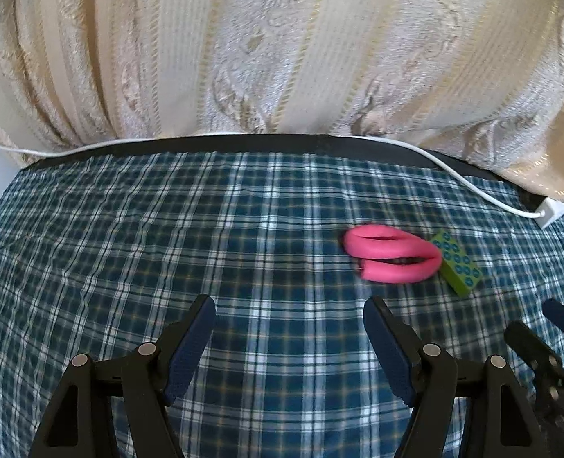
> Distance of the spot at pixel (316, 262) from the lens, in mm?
197 mm
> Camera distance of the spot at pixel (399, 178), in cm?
26.7 cm
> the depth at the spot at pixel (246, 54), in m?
0.217 m
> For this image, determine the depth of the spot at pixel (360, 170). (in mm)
272 mm
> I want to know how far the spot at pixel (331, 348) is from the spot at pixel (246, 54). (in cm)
28.0 cm
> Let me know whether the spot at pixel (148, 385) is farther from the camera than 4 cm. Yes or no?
yes
